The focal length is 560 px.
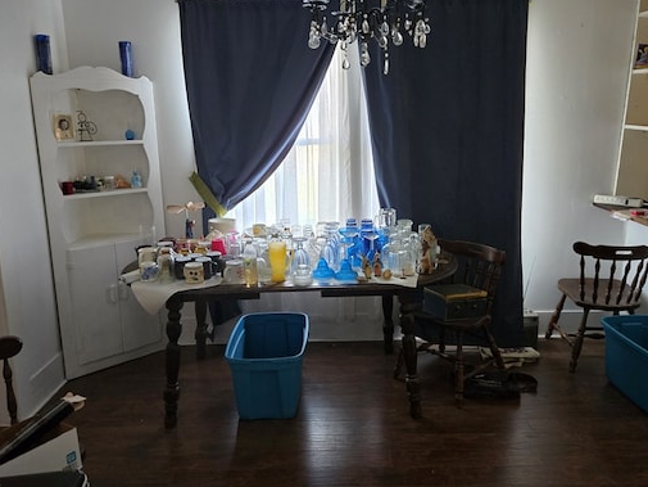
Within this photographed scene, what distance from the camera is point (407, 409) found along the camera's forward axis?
3.09 metres

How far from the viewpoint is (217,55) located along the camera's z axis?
3.55 meters

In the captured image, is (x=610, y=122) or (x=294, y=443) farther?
(x=610, y=122)

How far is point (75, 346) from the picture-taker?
3500 millimetres

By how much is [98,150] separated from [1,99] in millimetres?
885

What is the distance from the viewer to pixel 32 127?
3215mm

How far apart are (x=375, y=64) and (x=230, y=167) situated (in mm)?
1155

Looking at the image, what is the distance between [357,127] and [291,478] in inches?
87.5

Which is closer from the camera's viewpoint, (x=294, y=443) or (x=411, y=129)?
(x=294, y=443)

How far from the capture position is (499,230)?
3.70 meters

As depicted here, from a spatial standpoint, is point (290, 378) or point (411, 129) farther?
point (411, 129)

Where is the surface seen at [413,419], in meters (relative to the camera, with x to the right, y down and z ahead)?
(0.48, 0.94, 2.99)

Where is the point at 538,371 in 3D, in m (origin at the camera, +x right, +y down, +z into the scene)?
(1.34, 0.80, 3.47)

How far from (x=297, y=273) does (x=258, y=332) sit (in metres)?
0.64

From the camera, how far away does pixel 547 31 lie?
3569mm

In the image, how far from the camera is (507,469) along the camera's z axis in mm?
2573

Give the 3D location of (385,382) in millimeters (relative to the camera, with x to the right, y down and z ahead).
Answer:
(375, 841, 3395)

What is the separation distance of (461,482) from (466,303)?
992 millimetres

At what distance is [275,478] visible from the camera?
2.55 meters

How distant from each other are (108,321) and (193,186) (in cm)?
103

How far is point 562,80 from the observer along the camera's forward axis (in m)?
3.64
